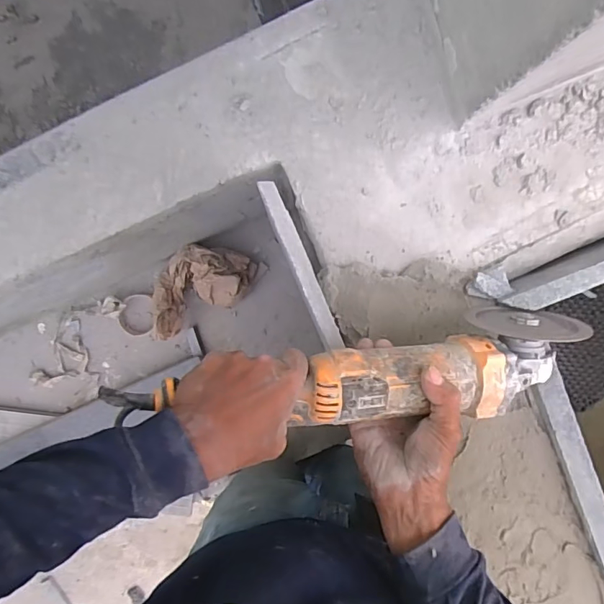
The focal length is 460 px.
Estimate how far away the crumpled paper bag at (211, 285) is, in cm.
82.2
